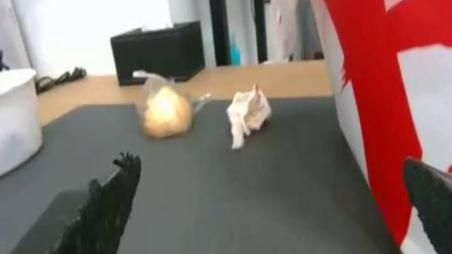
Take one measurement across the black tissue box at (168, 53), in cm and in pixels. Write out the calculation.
Physical size ≈ 22.7 cm
Opposite edges: (114, 61), (202, 49)
Size in the image = √((202 - 114)² + (61 - 49)²) = 89 px
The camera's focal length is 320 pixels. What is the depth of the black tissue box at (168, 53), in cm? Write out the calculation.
Depth = focal length × physical size / size in the image = 320 × 22.7 / 89 = 81.6 cm
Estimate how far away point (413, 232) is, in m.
0.219
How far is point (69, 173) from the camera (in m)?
0.463
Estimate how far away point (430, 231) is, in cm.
10.7
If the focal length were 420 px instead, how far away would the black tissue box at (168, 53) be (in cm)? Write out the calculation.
Depth = focal length × physical size / size in the image = 420 × 22.7 / 89 = 107.1 cm
